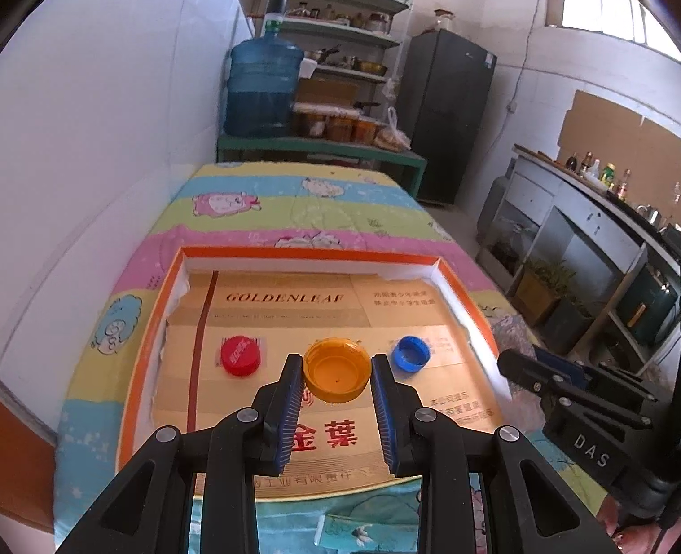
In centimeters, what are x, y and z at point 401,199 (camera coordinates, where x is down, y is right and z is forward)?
(-17.2, 13.3, 58.5)

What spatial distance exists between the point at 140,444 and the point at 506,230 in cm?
171.0

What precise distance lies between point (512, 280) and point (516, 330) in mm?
1354

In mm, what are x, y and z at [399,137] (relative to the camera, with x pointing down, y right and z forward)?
(-567, 237, 1005)

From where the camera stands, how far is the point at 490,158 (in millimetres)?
1898

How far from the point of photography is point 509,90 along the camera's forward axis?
154.6 cm

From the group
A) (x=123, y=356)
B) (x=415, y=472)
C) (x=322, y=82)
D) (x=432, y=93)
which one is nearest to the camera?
(x=415, y=472)

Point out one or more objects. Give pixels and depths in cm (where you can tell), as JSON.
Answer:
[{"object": "green bench", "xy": [322, 149], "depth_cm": 93.9}, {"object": "orange cap", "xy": [336, 376], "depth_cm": 11.8}, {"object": "white wall", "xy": [98, 162]}, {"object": "orange-rimmed shallow box", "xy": [461, 293], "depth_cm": 28.7}, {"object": "blue cap", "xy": [410, 352], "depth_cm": 23.1}, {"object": "blue water jug", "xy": [261, 90]}]

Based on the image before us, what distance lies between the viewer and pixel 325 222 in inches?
16.40

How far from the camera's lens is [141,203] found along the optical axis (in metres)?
0.305

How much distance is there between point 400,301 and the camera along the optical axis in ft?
0.964

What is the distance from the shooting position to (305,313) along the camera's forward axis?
0.825 ft

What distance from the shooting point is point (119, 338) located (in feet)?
0.601

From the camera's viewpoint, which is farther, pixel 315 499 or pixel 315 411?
pixel 315 411

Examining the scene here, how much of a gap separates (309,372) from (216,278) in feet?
0.645

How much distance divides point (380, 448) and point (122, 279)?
31.1 centimetres

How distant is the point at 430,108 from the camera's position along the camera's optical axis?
5.512 ft

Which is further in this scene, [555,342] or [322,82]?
[555,342]
